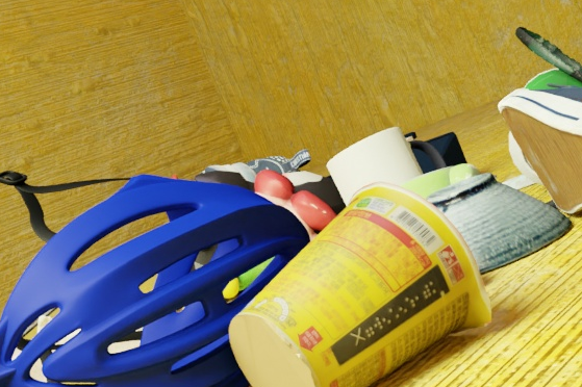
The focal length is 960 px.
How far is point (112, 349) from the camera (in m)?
0.933
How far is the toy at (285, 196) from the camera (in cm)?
102.9
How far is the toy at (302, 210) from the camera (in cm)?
92.9
